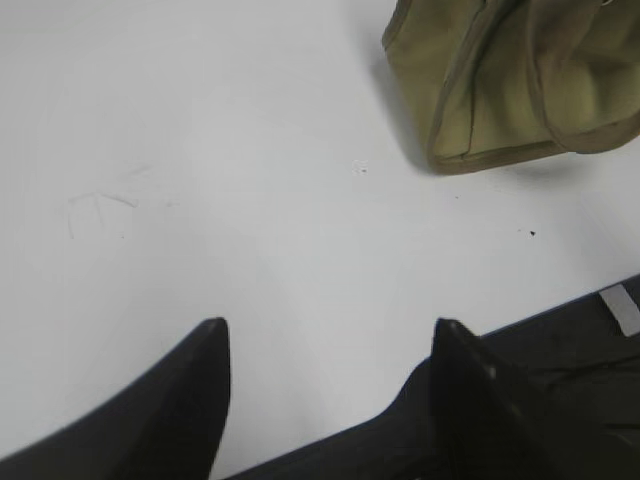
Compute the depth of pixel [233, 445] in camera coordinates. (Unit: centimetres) 31.7 centimetres
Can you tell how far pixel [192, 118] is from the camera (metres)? 0.449 metres
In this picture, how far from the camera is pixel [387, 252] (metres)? 0.387 metres
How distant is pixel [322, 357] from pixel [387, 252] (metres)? 0.097 metres
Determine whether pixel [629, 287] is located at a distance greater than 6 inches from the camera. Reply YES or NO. YES
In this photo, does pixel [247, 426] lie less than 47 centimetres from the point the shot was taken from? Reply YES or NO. YES
